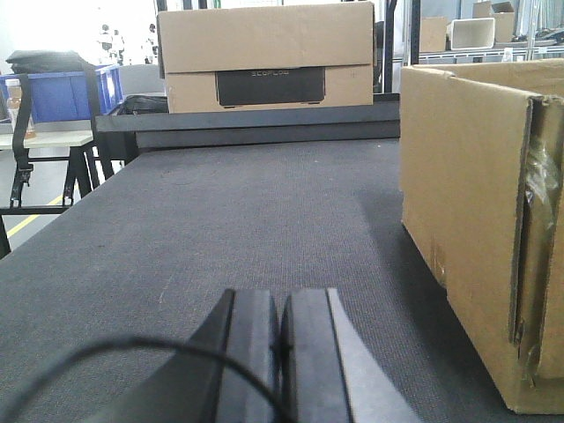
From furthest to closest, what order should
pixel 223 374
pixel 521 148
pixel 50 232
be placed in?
pixel 50 232
pixel 521 148
pixel 223 374

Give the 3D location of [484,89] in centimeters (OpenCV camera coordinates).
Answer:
(12.8, -6.2, 26.5)

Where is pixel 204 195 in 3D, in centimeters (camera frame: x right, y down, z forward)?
(-11.1, 0.5, 71.3)

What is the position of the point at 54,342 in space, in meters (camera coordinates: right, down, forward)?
(-0.185, 0.127, 0.372)

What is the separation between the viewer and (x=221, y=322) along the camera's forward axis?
91 millimetres

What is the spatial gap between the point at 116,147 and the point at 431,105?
0.948 m

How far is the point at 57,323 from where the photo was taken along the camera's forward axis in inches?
15.58

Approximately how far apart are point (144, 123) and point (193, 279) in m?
0.662

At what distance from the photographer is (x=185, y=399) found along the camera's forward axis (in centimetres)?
6.7

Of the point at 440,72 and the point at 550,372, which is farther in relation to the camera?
the point at 440,72

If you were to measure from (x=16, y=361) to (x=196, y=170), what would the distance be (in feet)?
1.768

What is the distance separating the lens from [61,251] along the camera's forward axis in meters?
0.544

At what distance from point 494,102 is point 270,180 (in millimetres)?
528

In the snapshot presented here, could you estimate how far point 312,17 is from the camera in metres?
0.969

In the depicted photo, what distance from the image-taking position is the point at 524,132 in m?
0.221

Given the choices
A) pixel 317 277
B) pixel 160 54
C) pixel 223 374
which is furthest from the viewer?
pixel 160 54

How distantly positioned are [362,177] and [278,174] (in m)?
0.151

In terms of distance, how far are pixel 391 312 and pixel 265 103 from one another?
72.3cm

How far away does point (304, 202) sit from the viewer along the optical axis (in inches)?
25.63

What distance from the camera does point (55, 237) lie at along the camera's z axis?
588mm

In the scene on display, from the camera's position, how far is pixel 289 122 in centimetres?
101.4

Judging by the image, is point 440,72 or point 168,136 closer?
point 440,72
